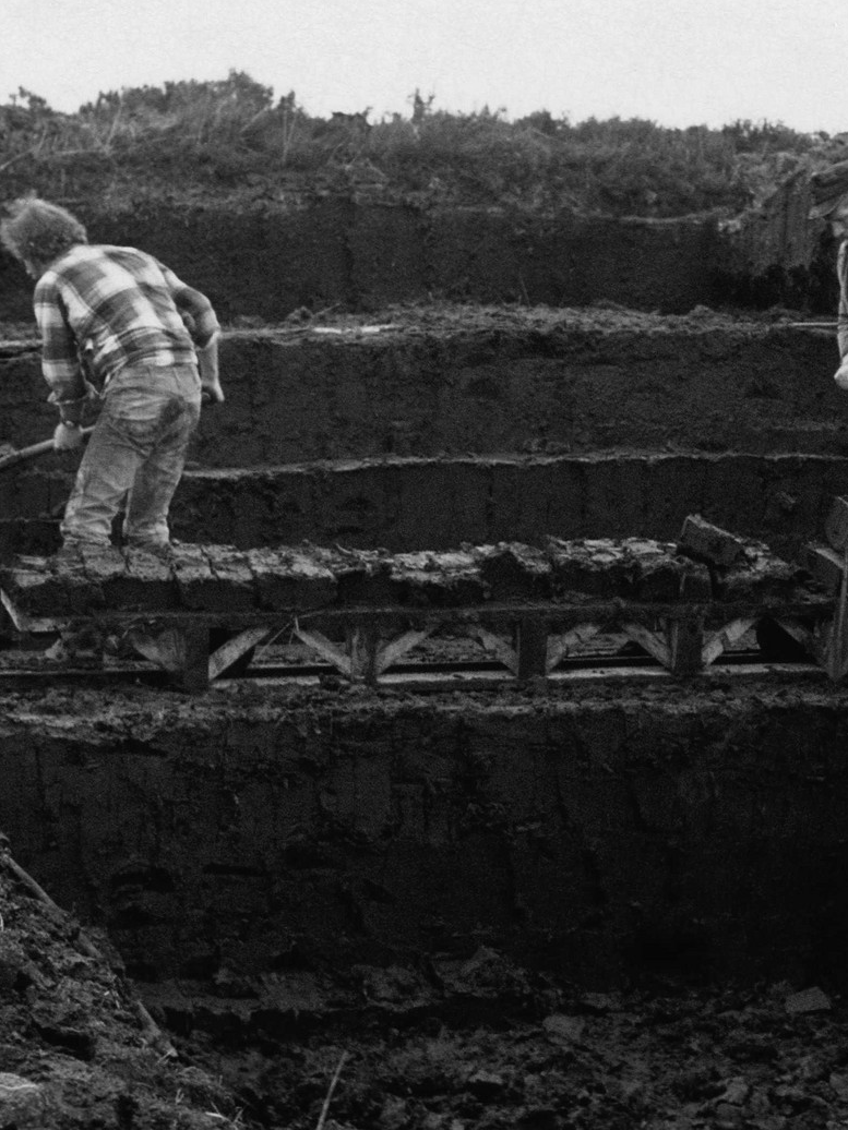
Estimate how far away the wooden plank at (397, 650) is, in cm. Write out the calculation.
Endpoints: (373, 674), (431, 627)
Actual size ~ 29.6 cm
Size in the image = sqrt((431 - 373)**2 + (674 - 627)**2) = 75 px
Focal length ~ 2200 px
Distance = focal length * actual size / size in the image = 2200 * 29.6 / 75 = 868.3 cm
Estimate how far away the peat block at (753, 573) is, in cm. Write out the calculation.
Endpoints: (717, 578), (797, 578)
Actual size ~ 33.1 cm
Size in the image = 797 - 717 = 80 px
Distance = focal length * actual size / size in the image = 2200 * 33.1 / 80 = 910.2 cm
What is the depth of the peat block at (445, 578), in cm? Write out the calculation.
Endpoints: (391, 582), (487, 582)
Actual size ~ 37.9 cm
Size in the image = 487 - 391 = 96 px
Distance = focal length * actual size / size in the image = 2200 * 37.9 / 96 = 868.5 cm
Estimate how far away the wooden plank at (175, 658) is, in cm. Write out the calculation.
Endpoints: (127, 635), (209, 635)
Actual size ~ 31.9 cm
Size in the image = 209 - 127 = 82 px
Distance = focal length * actual size / size in the image = 2200 * 31.9 / 82 = 855.9 cm
